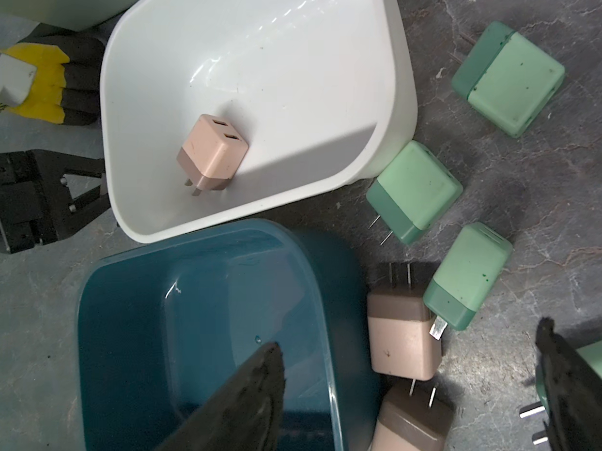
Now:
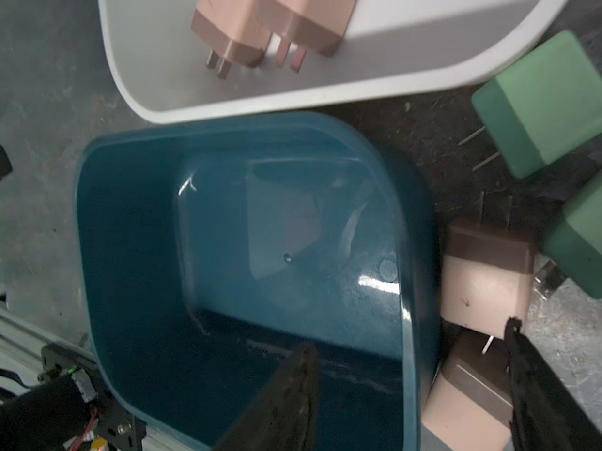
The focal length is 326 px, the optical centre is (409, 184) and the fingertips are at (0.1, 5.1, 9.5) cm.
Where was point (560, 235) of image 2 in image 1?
[430, 288]
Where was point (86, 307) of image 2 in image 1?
[82, 418]
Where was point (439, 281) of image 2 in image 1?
[369, 340]
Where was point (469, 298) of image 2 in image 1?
[388, 349]
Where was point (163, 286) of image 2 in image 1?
[151, 387]
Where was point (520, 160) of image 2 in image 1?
[405, 235]
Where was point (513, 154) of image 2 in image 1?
[399, 232]
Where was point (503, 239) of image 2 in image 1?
[404, 298]
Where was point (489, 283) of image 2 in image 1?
[400, 334]
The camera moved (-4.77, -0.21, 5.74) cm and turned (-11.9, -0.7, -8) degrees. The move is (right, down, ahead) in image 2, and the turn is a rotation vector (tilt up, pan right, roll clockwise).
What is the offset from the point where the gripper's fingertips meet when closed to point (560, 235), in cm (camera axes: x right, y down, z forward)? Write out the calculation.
Same point in image 1: (430, 288)
Lens distortion: small
With the camera's turn undone = (430, 288) rotated by (11.9, 0.7, 8) degrees = (424, 219)
Disparity in x = 424 - 560 = -136 px
Pixels from centre = 424 - 409 = 15 px
Depth = (focal length * move right - pixels from centre * move ahead) / disparity = (326 * (-4.77) - 15 * 5.74) / (-136) = (-1555.02 - 86.1) / (-136) = -1641.12 / (-136) = 12.1 cm
Right of the camera = (x - centre x) * depth / focal length = (560 - 409) * 12.1 / 326 = 5.6 cm
Down from the camera = (y - centre y) * depth / focal length = (235 - 184) * 12.1 / 326 = 1.9 cm
Offset = (right, down, depth) - fingertips = (5.6, 1.9, 12.1) - (0.1, 5.1, 9.5) = (5.5, -3.2, 2.6) cm
Between the fingers? no
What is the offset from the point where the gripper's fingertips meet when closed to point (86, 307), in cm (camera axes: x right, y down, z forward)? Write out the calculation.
Same point in image 1: (82, 418)
Lens distortion: small, but non-square pixels can throw off triangulation
Estimated depth ≈ 22.1 cm
Right of the camera ≈ -22.0 cm
Down from the camera ≈ 7.8 cm
Offset = (right, down, depth) - fingertips = (-22.0, 7.8, 22.1) - (0.1, 5.1, 9.5) = (-22.1, 2.7, 12.6) cm
Between the fingers? no
